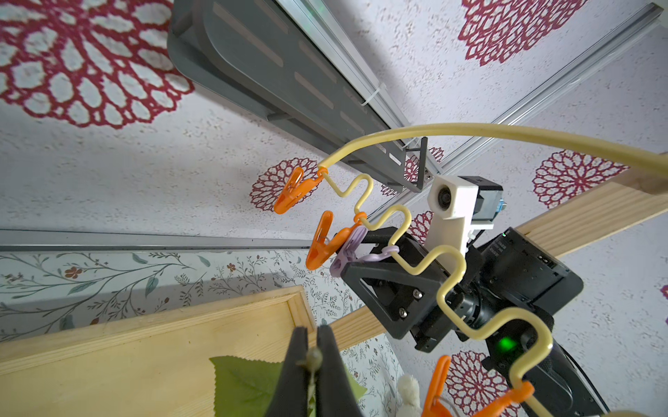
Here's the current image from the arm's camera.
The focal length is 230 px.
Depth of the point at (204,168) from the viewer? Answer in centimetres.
It's about 37.2 centimetres away.

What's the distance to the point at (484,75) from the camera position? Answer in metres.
It's roughly 0.471 metres from the lens.

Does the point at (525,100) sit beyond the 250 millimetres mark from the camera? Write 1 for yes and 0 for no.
1

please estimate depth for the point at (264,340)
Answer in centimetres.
About 44.5 centimetres.

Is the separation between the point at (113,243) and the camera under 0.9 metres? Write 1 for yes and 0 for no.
1

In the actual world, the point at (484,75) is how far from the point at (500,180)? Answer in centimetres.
I get 31.8 centimetres.

